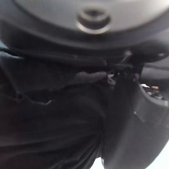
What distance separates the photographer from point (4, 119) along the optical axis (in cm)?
7.3

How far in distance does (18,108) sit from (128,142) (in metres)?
0.07

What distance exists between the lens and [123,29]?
4.2cm

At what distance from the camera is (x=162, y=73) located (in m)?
0.05

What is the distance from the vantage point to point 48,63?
2.78 inches

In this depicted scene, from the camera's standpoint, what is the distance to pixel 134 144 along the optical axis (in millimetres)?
56

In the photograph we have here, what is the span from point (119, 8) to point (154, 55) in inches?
1.07

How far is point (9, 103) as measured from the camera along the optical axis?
0.248 feet

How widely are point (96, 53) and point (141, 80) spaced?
0.093 feet

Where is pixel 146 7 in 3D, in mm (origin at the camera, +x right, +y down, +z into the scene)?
(21, -27, 35)

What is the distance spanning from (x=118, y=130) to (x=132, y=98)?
0.084 feet

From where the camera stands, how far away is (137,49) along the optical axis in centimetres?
4.6

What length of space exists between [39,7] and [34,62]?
0.04 meters

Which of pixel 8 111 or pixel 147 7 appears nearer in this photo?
pixel 147 7

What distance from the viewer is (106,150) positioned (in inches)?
3.13

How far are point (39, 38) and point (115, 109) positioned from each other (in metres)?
0.06

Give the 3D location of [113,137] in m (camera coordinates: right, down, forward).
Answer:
(0.020, 0.036, 0.069)

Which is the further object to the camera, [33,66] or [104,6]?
[33,66]

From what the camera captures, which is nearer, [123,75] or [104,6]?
[104,6]

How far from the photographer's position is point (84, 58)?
5.9 centimetres

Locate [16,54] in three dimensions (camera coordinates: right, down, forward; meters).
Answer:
(-0.041, -0.018, 0.071)
